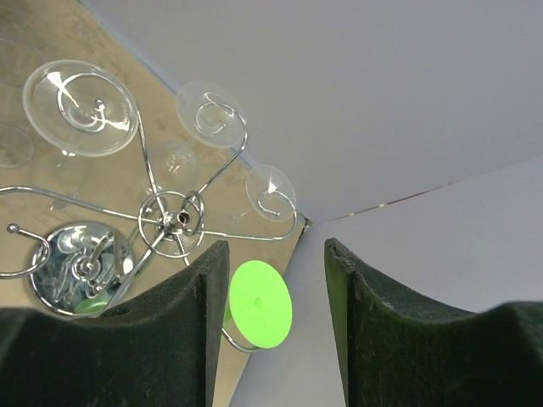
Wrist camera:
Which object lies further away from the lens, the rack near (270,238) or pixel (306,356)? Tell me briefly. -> The rack near (270,238), I'd say.
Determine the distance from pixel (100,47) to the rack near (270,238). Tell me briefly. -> About 50.0cm apart.
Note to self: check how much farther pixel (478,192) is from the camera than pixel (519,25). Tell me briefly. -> Close to 15.5cm.
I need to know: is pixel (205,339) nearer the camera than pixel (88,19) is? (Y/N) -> Y
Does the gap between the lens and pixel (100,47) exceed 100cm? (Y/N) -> N
